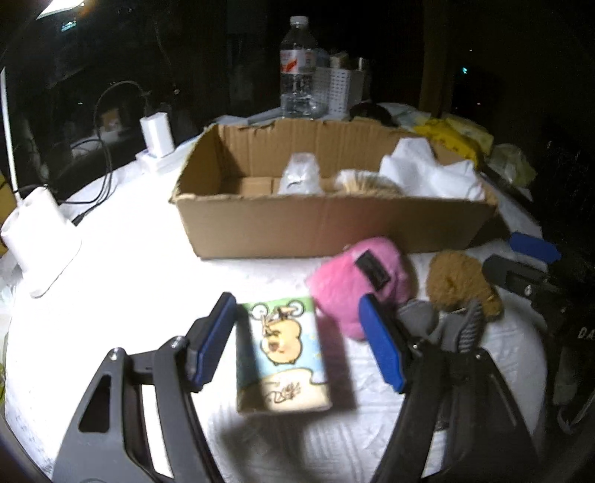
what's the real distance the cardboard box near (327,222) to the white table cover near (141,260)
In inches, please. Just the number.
6.2

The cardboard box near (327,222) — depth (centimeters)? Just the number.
14.2

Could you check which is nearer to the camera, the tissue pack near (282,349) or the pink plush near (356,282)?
tissue pack

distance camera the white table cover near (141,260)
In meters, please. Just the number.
0.165

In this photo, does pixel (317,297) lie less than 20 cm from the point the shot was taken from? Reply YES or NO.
YES

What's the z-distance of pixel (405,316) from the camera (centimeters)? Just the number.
12.2

